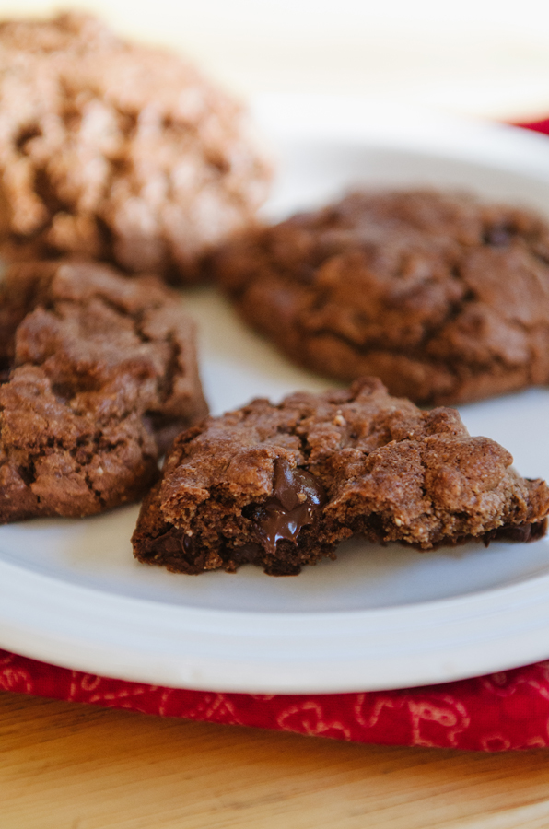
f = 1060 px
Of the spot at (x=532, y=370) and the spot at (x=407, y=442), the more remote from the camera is the spot at (x=532, y=370).
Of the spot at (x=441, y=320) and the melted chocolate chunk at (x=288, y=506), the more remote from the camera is the spot at (x=441, y=320).
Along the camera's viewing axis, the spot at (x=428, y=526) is 15 cm out.
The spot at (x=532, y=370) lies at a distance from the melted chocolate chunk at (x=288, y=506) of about 7 cm.
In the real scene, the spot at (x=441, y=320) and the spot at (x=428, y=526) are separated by 6 cm, point to point.
